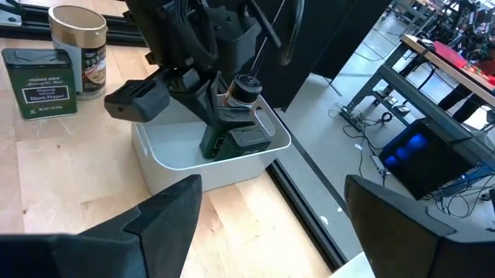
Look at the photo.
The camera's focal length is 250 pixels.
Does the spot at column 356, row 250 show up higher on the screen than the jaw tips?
no
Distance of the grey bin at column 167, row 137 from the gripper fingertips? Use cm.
29.8 cm
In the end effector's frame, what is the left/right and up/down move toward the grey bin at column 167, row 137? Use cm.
left by 13.4 cm, down by 7.3 cm
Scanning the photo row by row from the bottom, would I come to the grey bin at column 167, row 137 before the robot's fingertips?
no
